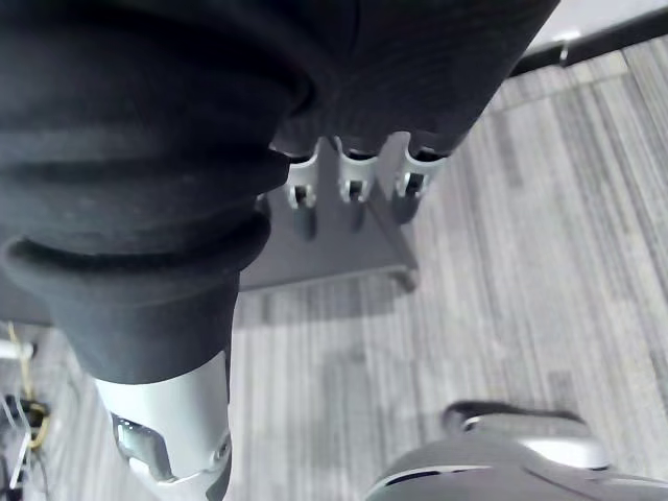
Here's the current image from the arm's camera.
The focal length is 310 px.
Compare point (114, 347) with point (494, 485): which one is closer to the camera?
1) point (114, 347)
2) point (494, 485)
1) point (114, 347)
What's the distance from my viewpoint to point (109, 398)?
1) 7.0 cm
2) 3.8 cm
1) 7.0 cm
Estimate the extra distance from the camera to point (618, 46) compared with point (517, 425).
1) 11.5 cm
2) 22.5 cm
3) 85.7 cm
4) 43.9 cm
1) 11.5 cm
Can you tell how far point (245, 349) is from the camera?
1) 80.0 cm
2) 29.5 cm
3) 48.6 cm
1) 80.0 cm
